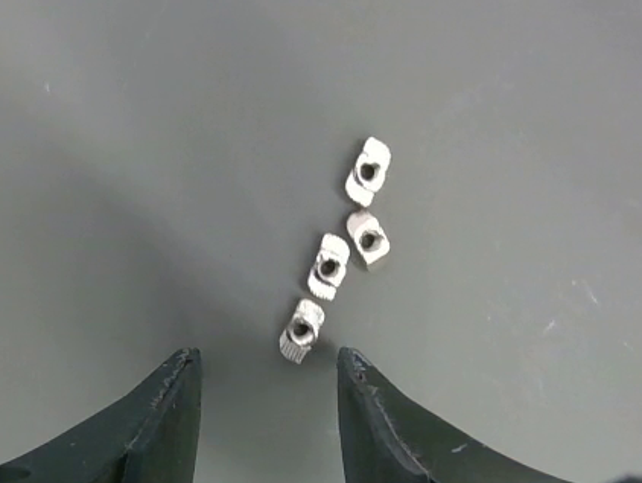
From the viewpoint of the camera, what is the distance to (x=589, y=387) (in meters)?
0.16

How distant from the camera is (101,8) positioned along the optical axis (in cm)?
13.9

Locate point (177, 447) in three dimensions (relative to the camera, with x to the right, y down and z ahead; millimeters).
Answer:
(-28, 39, 109)

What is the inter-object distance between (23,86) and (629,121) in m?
0.15

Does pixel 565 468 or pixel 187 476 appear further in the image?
pixel 565 468

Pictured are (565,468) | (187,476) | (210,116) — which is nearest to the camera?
(187,476)

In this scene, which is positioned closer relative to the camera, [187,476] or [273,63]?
[187,476]

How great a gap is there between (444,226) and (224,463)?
0.08 metres

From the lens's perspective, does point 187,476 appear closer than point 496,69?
Yes

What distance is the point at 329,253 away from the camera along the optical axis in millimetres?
148

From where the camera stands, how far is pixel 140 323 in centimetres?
14.5

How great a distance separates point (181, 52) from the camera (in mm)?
143

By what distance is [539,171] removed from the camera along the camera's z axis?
0.519 feet

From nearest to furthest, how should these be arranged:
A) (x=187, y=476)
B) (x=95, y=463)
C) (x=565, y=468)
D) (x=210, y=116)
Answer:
(x=95, y=463)
(x=187, y=476)
(x=210, y=116)
(x=565, y=468)

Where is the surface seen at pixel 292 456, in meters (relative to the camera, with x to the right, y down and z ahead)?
(-0.007, 0.056, 0.153)

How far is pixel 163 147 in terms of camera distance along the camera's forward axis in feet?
0.47

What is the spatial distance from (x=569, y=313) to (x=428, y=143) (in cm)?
5.9

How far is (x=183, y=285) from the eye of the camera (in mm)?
146

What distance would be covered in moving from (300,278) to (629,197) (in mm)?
88

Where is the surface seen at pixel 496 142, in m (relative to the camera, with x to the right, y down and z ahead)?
(0.044, -0.025, 0.156)

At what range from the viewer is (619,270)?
0.16m

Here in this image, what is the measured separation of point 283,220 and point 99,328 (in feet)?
0.17

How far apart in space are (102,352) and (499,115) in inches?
4.57
